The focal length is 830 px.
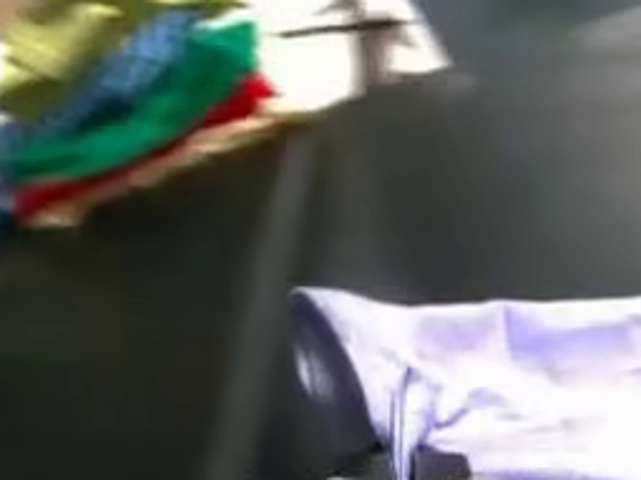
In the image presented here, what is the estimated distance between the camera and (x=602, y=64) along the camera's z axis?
45.3 cm

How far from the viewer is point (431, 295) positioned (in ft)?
1.014

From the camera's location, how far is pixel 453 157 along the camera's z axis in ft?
1.272

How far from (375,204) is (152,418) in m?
0.140

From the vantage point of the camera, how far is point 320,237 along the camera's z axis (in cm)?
34.5

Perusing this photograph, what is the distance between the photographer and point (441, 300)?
0.305 m

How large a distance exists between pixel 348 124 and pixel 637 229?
15.7 cm

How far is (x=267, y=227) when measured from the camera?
1.165ft

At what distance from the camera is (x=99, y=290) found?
331mm

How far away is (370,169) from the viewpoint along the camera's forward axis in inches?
15.18

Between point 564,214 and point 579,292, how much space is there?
51mm

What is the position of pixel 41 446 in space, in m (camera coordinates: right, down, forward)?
(-0.089, 0.066, 0.268)

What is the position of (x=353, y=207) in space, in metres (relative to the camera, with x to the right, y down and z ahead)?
(0.015, -0.014, 0.362)

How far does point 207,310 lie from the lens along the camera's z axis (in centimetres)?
31.4

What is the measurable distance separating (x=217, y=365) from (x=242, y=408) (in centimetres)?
2.3

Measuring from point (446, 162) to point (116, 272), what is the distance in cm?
15.6

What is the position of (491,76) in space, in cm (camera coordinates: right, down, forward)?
(9.5, -8.9, 45.3)
